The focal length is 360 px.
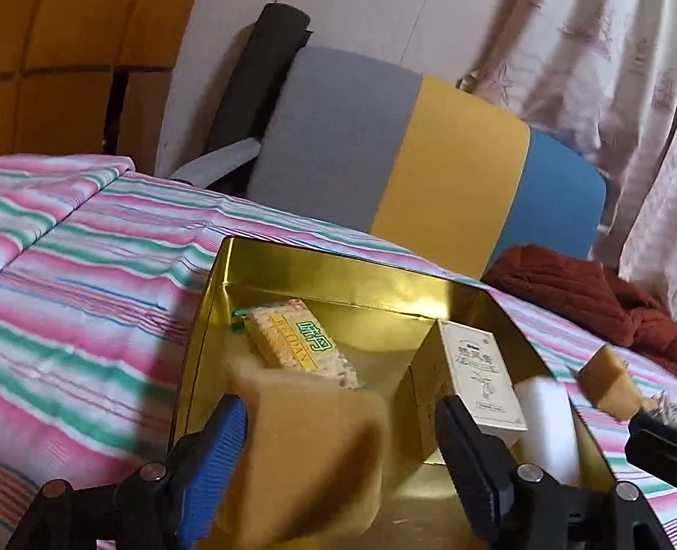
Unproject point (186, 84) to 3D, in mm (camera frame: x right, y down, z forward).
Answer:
(-580, -746, 1166)

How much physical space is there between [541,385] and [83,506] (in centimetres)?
27.6

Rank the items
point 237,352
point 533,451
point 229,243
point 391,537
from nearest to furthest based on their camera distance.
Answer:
point 391,537 < point 533,451 < point 237,352 < point 229,243

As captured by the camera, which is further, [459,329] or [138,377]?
[459,329]

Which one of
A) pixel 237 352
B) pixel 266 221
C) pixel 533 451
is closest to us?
pixel 533 451

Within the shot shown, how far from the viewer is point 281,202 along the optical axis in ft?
3.342

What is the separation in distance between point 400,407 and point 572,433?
0.439 feet

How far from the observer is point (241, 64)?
0.996 meters

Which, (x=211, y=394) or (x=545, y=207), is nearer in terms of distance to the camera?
(x=211, y=394)

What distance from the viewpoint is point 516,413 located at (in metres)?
0.195

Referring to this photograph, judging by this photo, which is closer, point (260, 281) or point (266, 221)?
point (260, 281)

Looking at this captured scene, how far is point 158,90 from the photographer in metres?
1.085

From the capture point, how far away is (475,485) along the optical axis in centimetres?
7.3

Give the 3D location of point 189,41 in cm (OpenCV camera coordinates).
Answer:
(-56.2, -90.3, 108.3)

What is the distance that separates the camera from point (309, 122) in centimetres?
96.4

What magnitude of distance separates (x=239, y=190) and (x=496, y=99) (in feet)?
2.979

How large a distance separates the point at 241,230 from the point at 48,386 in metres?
0.298

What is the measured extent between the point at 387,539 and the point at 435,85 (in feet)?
3.640

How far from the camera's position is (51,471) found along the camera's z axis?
12.3cm

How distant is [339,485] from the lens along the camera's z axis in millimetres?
120

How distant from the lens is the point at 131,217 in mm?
376

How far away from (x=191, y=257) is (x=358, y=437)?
0.909 feet

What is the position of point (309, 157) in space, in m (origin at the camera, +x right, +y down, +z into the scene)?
(-0.082, -0.335, 0.984)
